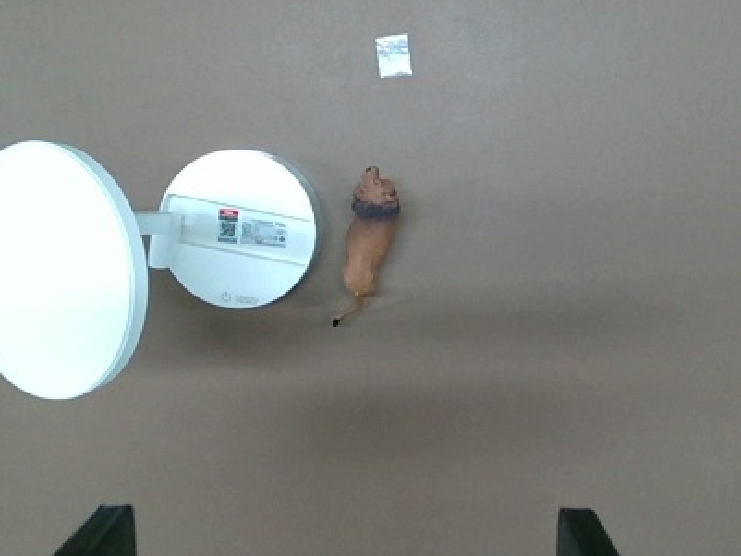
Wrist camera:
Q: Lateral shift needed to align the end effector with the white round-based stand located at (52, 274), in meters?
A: Left: 0.144 meters.
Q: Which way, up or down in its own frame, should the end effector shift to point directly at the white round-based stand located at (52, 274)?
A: Up.
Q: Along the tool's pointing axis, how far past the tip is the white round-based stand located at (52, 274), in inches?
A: Approx. 6.3 inches.
